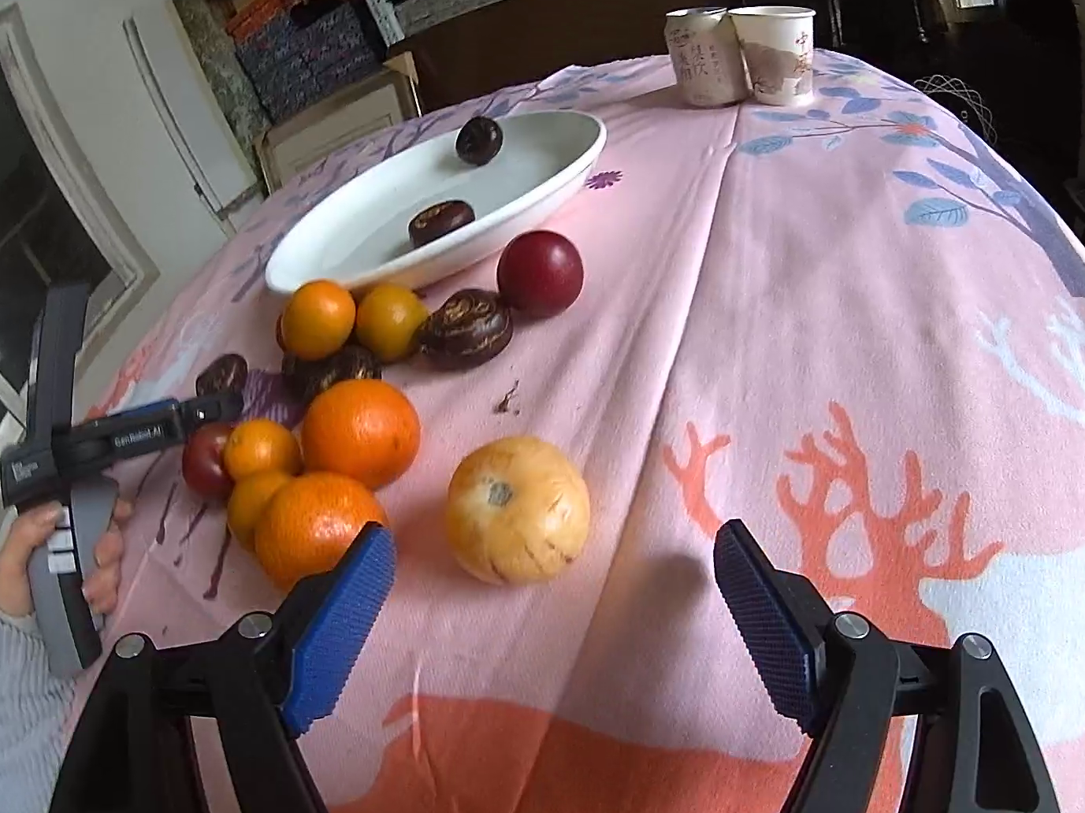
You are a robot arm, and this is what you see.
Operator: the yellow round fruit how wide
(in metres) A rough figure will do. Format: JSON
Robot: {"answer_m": 0.04}
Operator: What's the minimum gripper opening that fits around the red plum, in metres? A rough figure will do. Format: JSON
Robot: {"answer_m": 0.04}
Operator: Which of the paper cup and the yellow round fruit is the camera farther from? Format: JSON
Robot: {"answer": "paper cup"}
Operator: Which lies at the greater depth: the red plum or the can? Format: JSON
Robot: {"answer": "can"}
